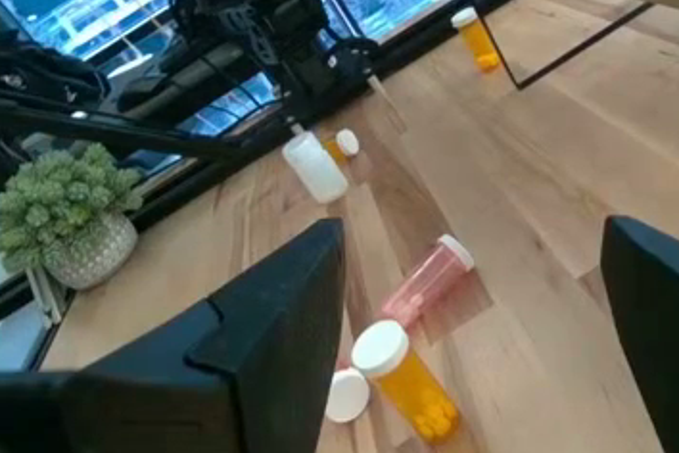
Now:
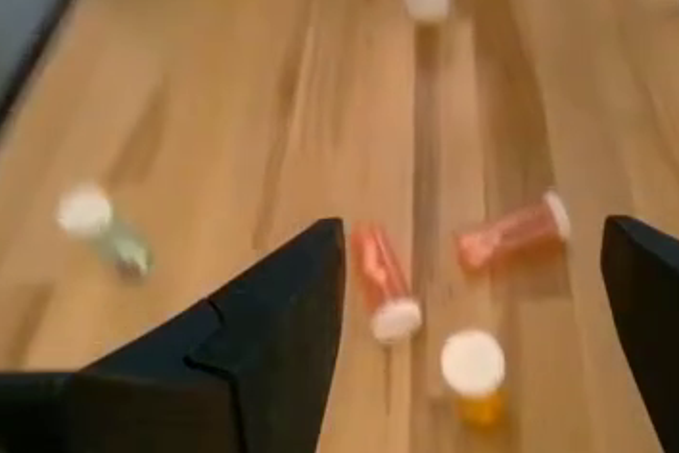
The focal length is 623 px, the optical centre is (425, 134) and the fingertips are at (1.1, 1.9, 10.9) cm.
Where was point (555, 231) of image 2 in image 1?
[457, 261]
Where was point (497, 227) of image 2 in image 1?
[409, 281]
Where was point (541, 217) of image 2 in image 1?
[441, 255]
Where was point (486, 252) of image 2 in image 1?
[410, 308]
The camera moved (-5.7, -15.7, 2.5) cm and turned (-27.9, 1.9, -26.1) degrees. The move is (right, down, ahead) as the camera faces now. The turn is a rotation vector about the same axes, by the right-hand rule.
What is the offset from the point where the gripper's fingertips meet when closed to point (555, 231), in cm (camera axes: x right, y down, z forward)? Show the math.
Match in image 1: (457, 261)
Lens distortion: small
With the camera's turn undone = (457, 261) rotated by (27.9, -1.9, 26.1) degrees = (447, -42)
Parallax in y = -42 - 231 = -273 px
Pixels from centre = -42 - 134 = -176 px
Depth = (focal length * move down - pixels from centre * move ahead) / parallax = (623 * (-15.7) - (-176) * 2.5) / (-273) = (-9781.1 - (-440)) / (-273) = -9341.1 / (-273) = 34.2 cm
Right of the camera = (x - centre x) * depth / focal length = (555 - 425) * 34.2 / 623 = 7.1 cm
Down from the camera = (y - centre y) * depth / focal length = (231 - 134) * 34.2 / 623 = 5.3 cm
Offset = (right, down, depth) - fingertips = (7.1, 5.3, 34.2) - (1.1, 1.9, 10.9) = (6.0, 3.4, 23.3) cm
Between the fingers? no
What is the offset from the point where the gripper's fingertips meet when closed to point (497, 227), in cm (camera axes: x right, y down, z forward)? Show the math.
Match in image 1: (409, 281)
Lens distortion: small
With the camera's turn undone = (409, 281) rotated by (27.9, -1.9, 26.1) degrees = (394, -45)
Parallax in y = -45 - 227 = -272 px
Pixels from centre = -45 - 134 = -179 px
Depth = (focal length * move down - pixels from centre * move ahead) / parallax = (623 * (-15.7) - (-179) * 2.5) / (-272) = (-9781.1 - (-447.5)) / (-272) = -9333.6 / (-272) = 34.3 cm
Right of the camera = (x - centre x) * depth / focal length = (497 - 425) * 34.3 / 623 = 4.0 cm
Down from the camera = (y - centre y) * depth / focal length = (227 - 134) * 34.3 / 623 = 5.1 cm
Offset = (right, down, depth) - fingertips = (4.0, 5.1, 34.3) - (1.1, 1.9, 10.9) = (2.9, 3.2, 23.4) cm
Between the fingers? no
